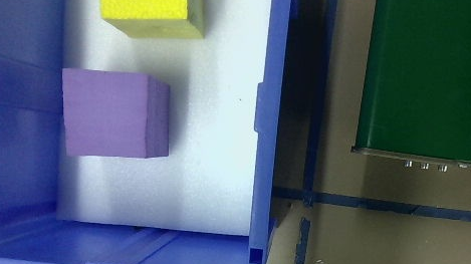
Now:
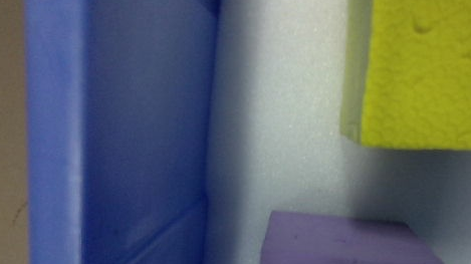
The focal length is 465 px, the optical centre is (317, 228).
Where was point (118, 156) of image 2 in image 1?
out of view
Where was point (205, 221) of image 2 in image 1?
[61, 83]
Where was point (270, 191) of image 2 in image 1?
[96, 67]
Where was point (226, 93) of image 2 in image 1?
[70, 15]
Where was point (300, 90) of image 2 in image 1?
hidden
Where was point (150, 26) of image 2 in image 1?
out of view
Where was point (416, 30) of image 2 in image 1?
out of view
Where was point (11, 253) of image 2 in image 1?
out of view
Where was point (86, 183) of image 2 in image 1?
out of view
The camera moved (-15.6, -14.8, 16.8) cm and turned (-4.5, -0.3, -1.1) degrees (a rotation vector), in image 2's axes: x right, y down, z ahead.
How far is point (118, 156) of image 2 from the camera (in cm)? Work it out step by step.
Same point in image 1: out of view, so can't triangulate
Depth by eye ≈ 11.1 cm
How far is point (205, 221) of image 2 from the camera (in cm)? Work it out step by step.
Same point in image 1: (61, 83)
Lens distortion: small
With the camera's turn undone = (61, 83) rotated by (4.5, 0.3, 1.1) degrees = (60, 37)
Parallax in y = 37 - 221 = -184 px
Pixels from centre = 37 - 228 = -191 px
Depth = (focal length · move down - pixels from centre · move ahead) / parallax = (465 · (-14.8) - (-191) · 16.8) / (-184) = (-6882 - (-3208.8)) / (-184) = -3673.2 / (-184) = 20.0 cm
